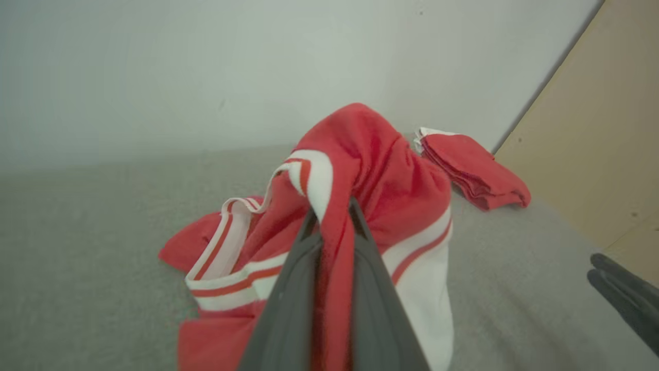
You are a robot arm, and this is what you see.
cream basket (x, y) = cream basket not visible
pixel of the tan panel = (592, 128)
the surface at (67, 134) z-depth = 31.8 cm
